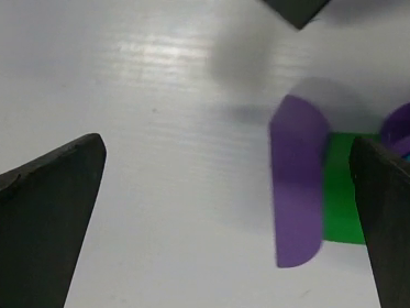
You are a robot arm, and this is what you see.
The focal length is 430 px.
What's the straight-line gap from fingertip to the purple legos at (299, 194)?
around 3.6 cm

